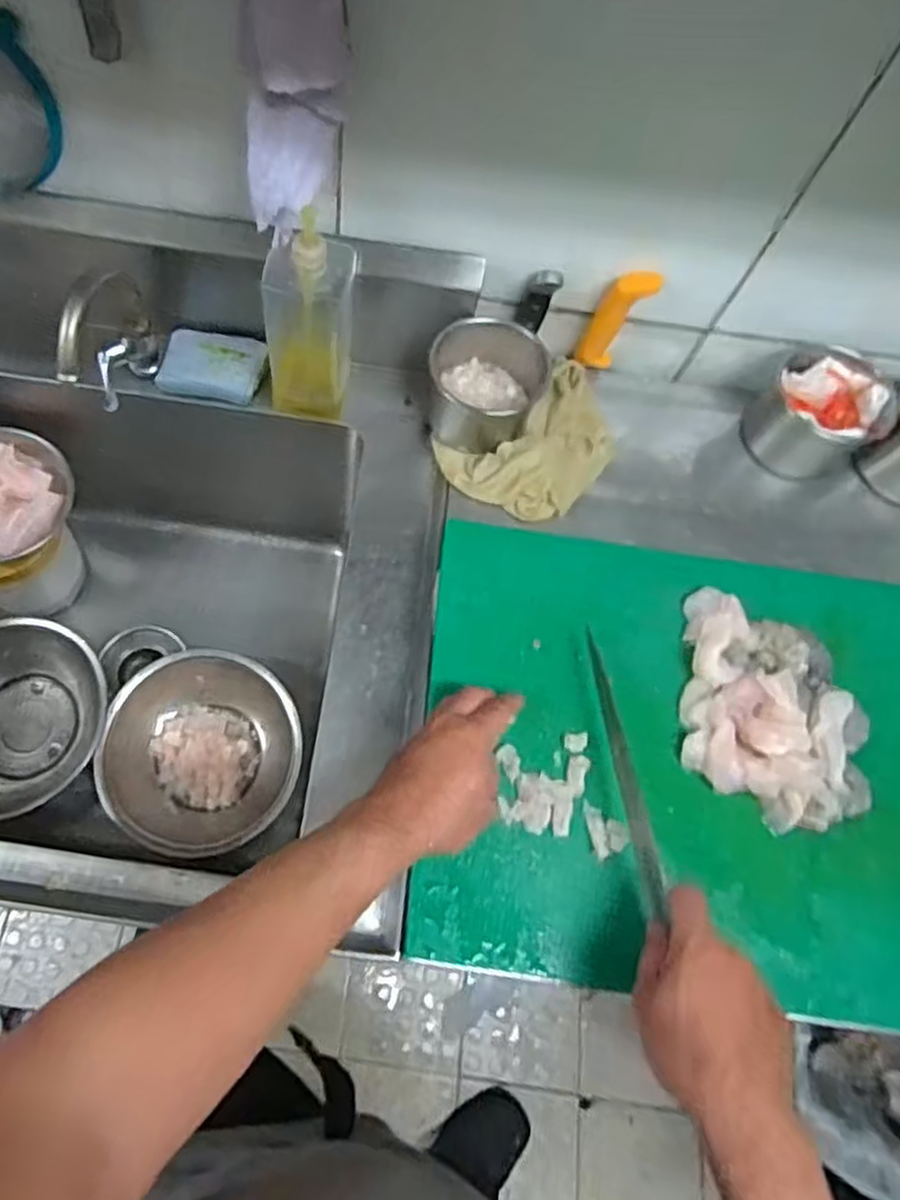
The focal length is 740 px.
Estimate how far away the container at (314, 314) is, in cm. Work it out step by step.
Opposite edges: (309, 209), (295, 414)
True size ≈ 21.1 cm
Size in the image = √((309 - 295)² + (414 - 209)²) = 205 px
Distance from the camera = focal length · true size / size in the image = 740 · 21.1 / 205 = 76.2 cm
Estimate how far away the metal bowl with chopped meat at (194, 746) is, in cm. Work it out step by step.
Opposite edges: (92, 762), (303, 762)
True size ≈ 27.5 cm
Size in the image = 303 - 92 = 211 px
Distance from the camera = focal length · true size / size in the image = 740 · 27.5 / 211 = 96.4 cm
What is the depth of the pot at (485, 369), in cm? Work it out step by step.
Opposite edges: (483, 317), (483, 454)
True size ≈ 14.9 cm
Size in the image = 454 - 317 = 137 px
Distance from the camera = focal length · true size / size in the image = 740 · 14.9 / 137 = 80.5 cm
